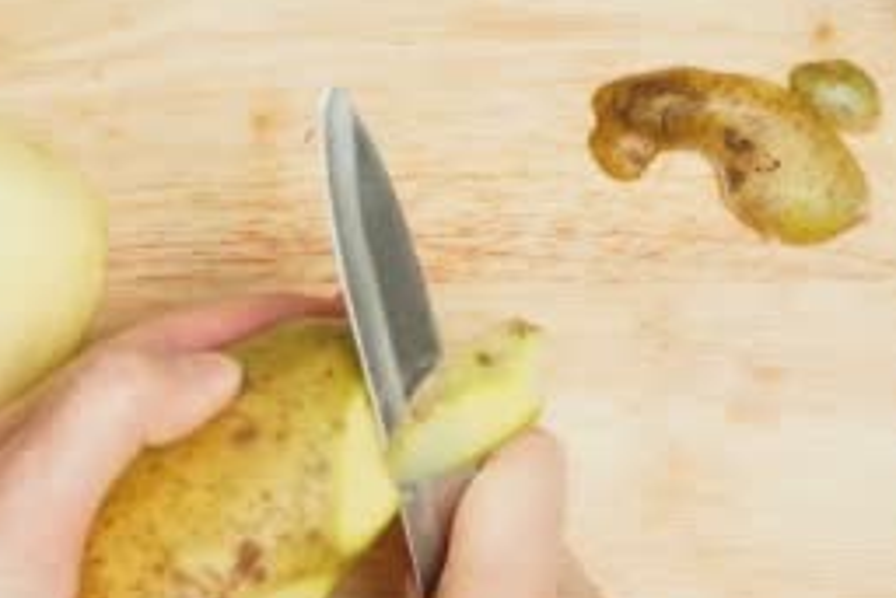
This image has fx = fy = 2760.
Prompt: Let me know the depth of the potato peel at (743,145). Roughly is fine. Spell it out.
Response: Twenty-two inches.

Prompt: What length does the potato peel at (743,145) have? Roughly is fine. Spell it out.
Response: Two inches.

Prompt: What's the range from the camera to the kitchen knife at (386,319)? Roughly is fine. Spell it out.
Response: Nineteen inches.

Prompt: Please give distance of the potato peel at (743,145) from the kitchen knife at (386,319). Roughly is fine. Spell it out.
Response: Four inches.

